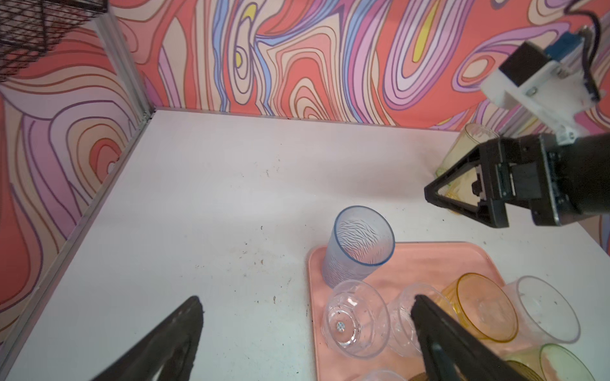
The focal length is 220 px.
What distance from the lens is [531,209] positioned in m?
0.168

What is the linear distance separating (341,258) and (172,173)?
0.405 metres

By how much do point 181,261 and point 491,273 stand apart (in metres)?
0.589

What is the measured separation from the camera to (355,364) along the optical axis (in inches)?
12.57

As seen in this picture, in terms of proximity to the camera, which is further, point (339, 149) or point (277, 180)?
point (339, 149)

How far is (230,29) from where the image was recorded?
1.680 ft

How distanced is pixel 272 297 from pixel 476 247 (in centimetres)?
43.0

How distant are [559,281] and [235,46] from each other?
0.875 meters

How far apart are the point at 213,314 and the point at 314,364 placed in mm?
164

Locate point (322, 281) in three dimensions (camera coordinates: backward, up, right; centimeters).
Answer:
(-38.2, -14.9, 3.1)

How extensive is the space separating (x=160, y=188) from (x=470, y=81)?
34.72 inches

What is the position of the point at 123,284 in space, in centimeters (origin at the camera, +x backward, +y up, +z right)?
(-34.1, -13.7, -28.1)

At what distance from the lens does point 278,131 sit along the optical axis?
610mm

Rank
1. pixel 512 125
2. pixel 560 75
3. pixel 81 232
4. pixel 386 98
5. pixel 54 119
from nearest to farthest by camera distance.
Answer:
pixel 560 75 → pixel 54 119 → pixel 81 232 → pixel 386 98 → pixel 512 125

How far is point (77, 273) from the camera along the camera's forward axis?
34.2cm

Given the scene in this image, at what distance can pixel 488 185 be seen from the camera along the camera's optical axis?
180mm

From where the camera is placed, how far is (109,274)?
1.139 feet

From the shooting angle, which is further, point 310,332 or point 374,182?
point 374,182

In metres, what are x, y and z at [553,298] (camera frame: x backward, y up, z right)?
(-0.339, -0.159, 0.391)

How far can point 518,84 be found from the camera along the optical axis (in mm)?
191

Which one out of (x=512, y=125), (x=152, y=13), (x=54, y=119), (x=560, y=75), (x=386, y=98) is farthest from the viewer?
(x=512, y=125)

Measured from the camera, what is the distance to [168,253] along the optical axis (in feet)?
1.241

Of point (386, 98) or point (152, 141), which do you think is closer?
point (152, 141)
